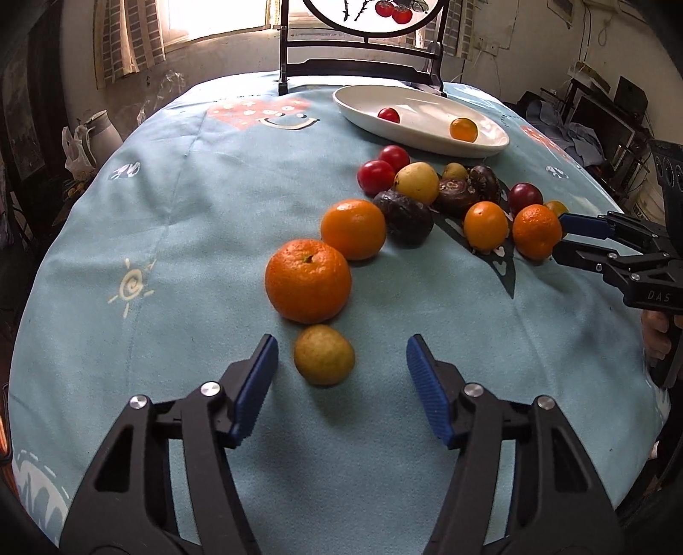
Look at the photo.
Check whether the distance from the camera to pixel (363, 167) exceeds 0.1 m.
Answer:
Yes
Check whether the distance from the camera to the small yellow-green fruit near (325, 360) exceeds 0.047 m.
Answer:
Yes
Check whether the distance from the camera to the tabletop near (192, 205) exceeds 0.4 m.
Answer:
No
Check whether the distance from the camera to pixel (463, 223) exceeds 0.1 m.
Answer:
Yes
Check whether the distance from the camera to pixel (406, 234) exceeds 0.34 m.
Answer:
No
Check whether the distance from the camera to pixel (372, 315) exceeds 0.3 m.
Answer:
No
